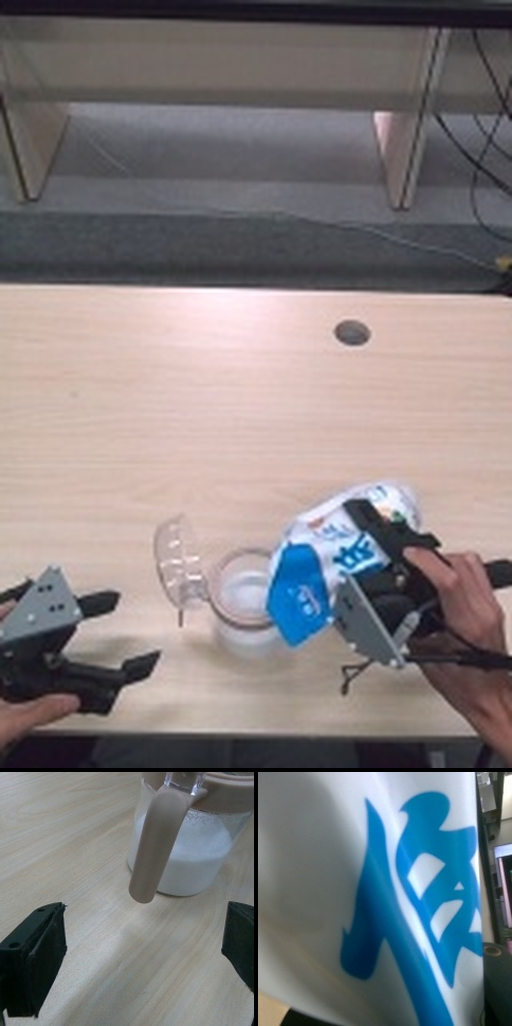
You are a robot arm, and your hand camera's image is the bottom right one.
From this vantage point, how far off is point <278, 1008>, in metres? Approximately 0.169 m.
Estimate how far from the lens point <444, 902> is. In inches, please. It's about 2.5 in away.
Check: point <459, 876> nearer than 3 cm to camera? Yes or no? no
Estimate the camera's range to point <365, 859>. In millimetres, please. Its depth is about 57 mm.
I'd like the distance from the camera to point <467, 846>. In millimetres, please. 60 mm, roughly.
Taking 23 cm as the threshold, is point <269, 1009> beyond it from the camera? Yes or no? no
